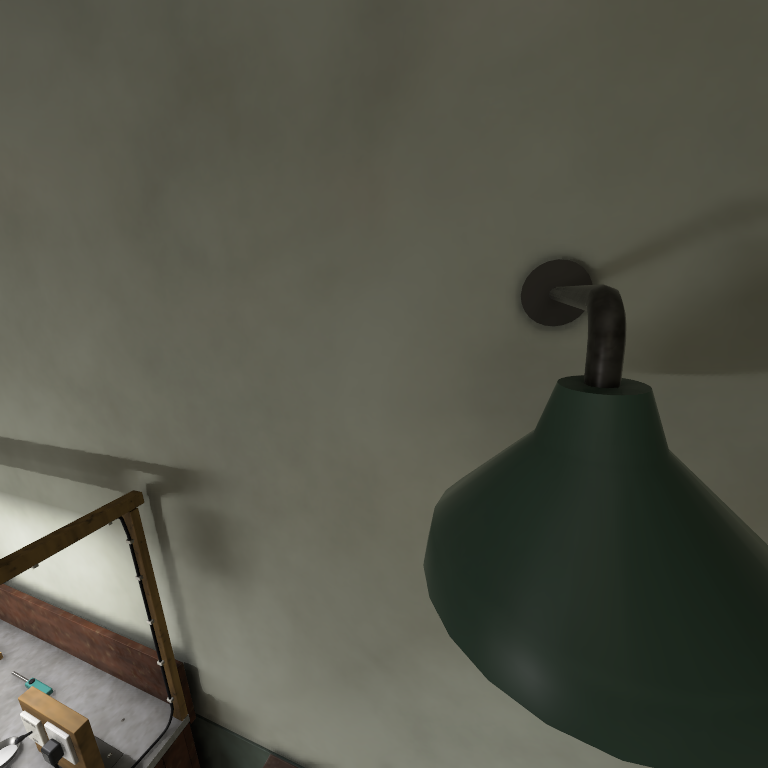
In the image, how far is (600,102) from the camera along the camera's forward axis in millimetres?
386

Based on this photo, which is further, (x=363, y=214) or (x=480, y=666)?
(x=363, y=214)

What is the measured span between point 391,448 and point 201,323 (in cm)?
42.5

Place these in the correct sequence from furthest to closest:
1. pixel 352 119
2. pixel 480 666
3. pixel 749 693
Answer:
1. pixel 352 119
2. pixel 480 666
3. pixel 749 693

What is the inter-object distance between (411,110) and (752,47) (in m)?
0.338

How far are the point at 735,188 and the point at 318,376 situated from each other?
562 millimetres

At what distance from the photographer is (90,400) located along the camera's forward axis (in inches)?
33.22

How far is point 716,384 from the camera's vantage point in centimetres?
41.0

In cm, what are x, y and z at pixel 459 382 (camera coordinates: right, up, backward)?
(11.0, 0.2, -51.7)

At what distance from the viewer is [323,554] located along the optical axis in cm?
69.7

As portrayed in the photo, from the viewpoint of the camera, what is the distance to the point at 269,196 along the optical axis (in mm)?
551

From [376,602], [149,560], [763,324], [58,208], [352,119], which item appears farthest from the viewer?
[149,560]

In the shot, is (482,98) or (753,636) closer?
(753,636)

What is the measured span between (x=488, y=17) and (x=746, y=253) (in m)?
0.385

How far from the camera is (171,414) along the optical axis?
755 millimetres

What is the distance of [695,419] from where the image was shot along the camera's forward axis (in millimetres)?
426

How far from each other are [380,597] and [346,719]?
1.247 ft

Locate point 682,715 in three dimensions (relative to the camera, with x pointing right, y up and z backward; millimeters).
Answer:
(98, -108, -116)

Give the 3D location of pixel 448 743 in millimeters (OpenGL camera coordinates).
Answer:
(128, -715, -703)

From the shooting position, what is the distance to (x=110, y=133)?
630 mm

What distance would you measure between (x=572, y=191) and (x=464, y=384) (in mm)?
268

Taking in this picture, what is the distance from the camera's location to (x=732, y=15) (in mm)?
337

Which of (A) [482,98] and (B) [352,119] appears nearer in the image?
(A) [482,98]
